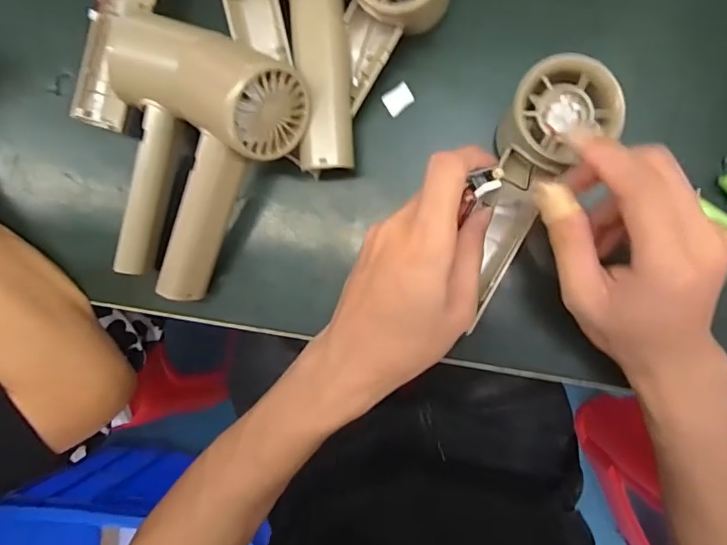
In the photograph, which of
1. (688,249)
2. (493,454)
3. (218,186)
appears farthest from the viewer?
(493,454)

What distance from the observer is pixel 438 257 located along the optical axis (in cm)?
23.5

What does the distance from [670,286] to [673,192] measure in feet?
0.13

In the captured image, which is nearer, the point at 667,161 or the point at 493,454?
the point at 667,161

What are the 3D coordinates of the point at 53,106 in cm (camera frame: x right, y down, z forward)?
(-21.6, -11.7, 36.2)

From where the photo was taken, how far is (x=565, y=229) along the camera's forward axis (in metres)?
0.23

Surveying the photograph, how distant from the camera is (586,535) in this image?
0.49 metres

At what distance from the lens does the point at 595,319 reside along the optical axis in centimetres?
24.1

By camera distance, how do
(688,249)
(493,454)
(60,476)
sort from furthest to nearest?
(60,476), (493,454), (688,249)

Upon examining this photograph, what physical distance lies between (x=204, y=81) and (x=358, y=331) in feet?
0.54

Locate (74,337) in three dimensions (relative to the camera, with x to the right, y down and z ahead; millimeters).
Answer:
(-184, 41, 330)

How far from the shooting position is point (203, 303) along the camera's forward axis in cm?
34.3

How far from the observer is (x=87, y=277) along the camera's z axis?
14.34 inches

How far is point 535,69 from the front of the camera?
0.26 m

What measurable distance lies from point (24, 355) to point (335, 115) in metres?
0.24

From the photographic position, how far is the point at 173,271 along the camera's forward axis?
0.32 m

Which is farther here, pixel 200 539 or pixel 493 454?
pixel 493 454

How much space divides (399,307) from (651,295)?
0.11 m

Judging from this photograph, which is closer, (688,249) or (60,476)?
(688,249)

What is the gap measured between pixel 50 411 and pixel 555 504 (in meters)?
0.42

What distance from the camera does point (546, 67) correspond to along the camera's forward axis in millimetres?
260

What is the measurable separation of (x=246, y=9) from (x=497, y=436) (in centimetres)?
42.6

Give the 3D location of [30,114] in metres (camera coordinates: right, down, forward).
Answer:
(-0.231, -0.110, 0.361)
